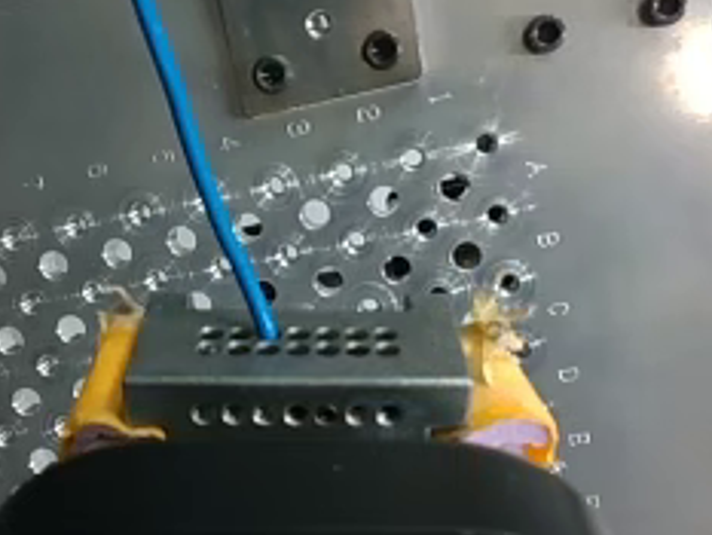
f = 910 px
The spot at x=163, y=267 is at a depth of 0.27 metres.
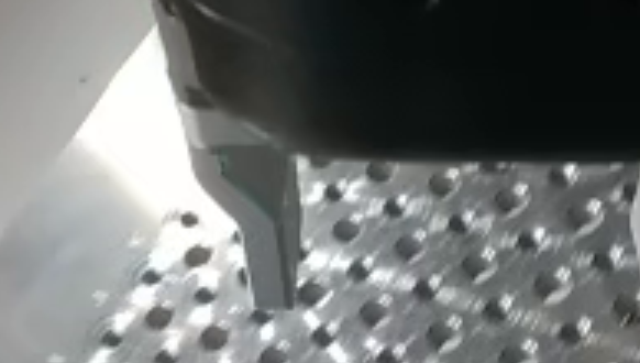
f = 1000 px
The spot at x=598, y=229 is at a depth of 0.24 metres.
